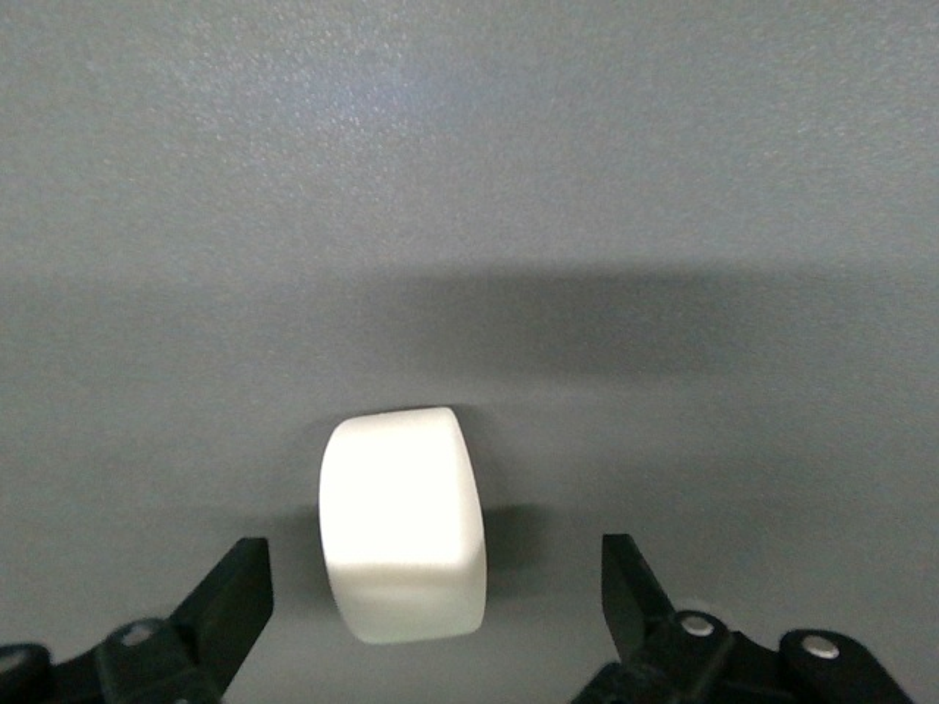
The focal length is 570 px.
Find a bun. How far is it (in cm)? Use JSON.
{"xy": [404, 544], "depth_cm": 13.4}
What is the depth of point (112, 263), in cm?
14.9
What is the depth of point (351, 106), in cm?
13.9
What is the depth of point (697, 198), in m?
0.144
